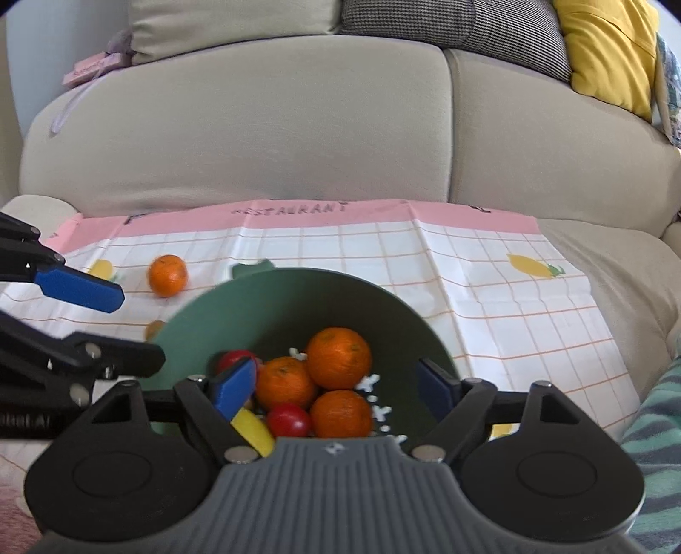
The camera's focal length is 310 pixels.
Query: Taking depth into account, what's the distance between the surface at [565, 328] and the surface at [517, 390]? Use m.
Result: 0.113 metres
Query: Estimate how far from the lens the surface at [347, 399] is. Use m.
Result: 0.205 metres
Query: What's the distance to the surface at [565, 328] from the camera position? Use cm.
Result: 28.7 centimetres
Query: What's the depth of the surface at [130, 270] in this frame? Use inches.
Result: 13.7 inches
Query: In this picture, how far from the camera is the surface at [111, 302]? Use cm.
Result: 14.8 centimetres
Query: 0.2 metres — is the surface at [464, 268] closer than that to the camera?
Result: no
